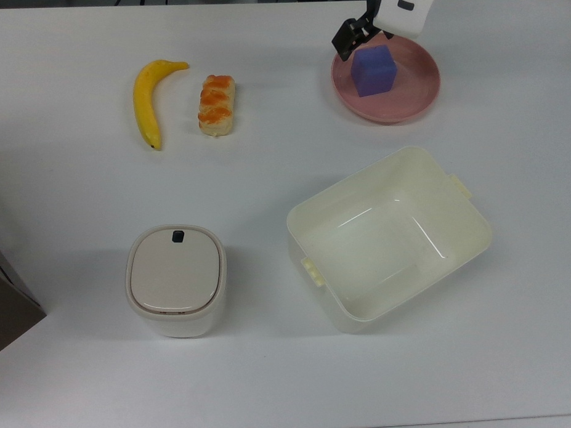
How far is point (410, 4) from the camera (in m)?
0.713
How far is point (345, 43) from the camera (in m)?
0.833
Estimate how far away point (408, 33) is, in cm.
72.2
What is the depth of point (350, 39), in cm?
82.0
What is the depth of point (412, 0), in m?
0.712
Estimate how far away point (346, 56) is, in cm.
89.3
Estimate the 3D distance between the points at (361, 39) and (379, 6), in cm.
12.8
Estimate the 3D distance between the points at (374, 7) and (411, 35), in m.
0.091
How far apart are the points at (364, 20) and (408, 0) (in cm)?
10.2
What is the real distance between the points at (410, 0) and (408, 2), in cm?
0.3
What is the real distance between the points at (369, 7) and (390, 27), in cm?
9.3
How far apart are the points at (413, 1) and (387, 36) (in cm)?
21.6
